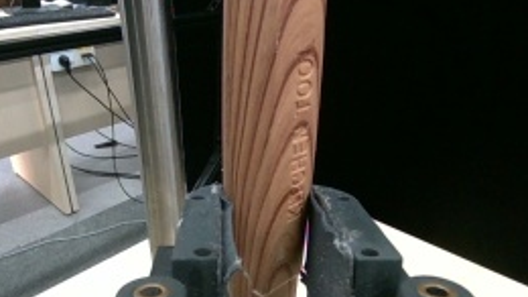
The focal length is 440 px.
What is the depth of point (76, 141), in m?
2.415
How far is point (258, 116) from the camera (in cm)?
9.1
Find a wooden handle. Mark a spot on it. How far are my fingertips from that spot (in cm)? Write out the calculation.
Where the fingertips would meet: pixel (271, 216), depth ~ 11.2 cm
Wooden handle: pixel (275, 3), depth ~ 8.3 cm
Ahead = object depth - fingertip depth = 8.3 - 11.2 = -2.9 cm
Right of the fingertips ~ -0.2 cm
Down from the fingertips ~ -4.2 cm
Total distance = sqrt(ahead**2 + right**2 + down**2) = sqrt((-2.9)**2 + (-0.2)**2 + (-4.2)**2) = 5.1 cm
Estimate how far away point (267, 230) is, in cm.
10.1
